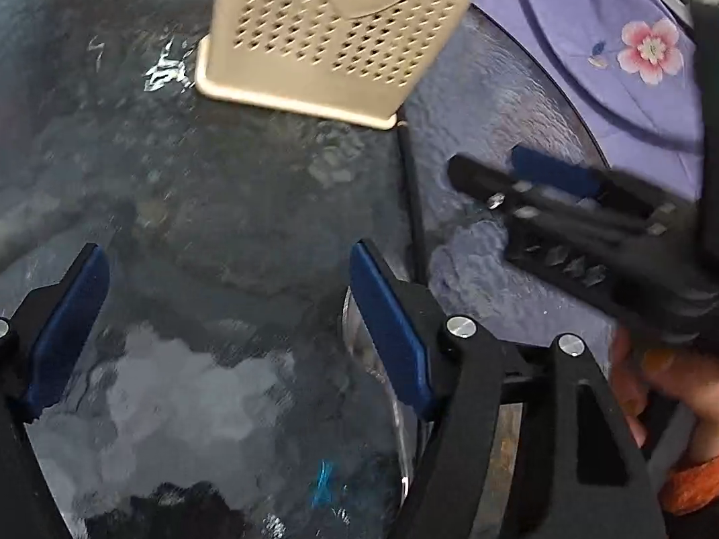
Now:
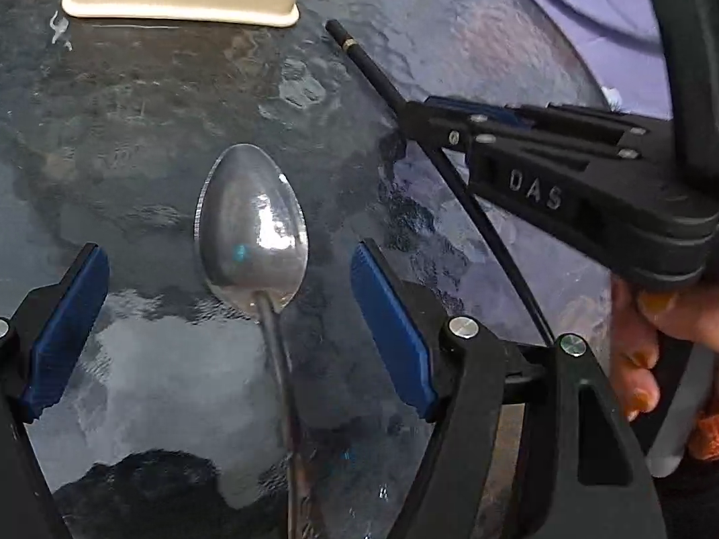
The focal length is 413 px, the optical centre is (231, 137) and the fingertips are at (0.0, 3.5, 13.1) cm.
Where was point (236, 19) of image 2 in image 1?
[346, 119]
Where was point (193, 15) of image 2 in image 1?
[312, 110]
